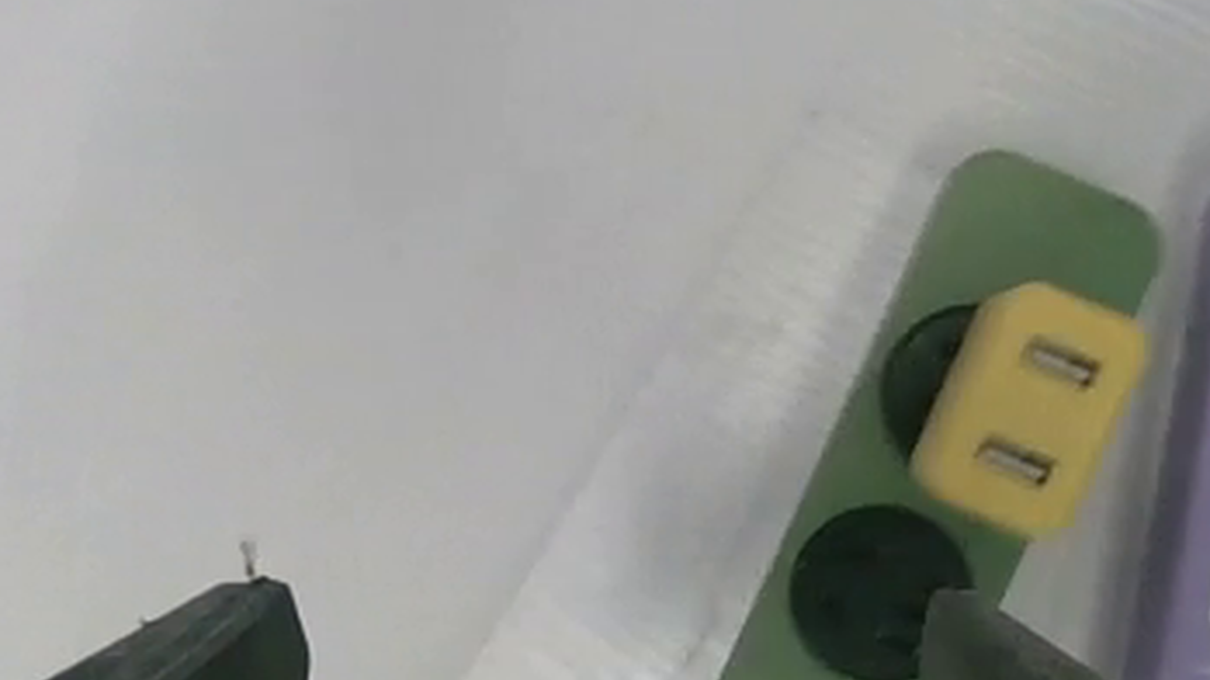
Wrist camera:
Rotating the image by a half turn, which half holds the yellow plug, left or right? Left
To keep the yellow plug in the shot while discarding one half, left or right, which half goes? Left
